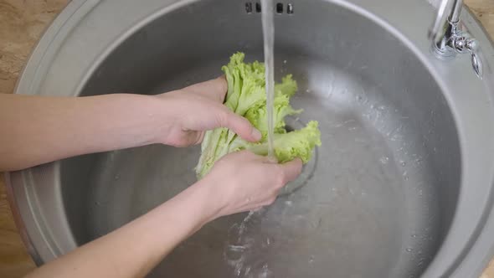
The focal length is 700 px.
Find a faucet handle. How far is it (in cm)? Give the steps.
Pixel: (473, 52)
Edge pixels: (461, 36), (482, 75)
Size in the image = sqrt((482 - 461)^2 + (75 - 36)^2) = 44 px
Physical size: about 4.6 cm
Distance = focal length * physical size / size in the image = 700 * 4.6 / 44 = 73.2 cm
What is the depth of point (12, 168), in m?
0.73
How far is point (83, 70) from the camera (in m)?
0.81
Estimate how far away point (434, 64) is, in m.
0.78
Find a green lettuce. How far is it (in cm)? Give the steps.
Pixel: (256, 114)
Edge pixels: (226, 100), (313, 149)
Size in the image = sqrt((313 - 226)^2 + (149 - 100)^2) = 100 px
Physical size: about 11.8 cm
Distance = focal length * physical size / size in the image = 700 * 11.8 / 100 = 82.6 cm
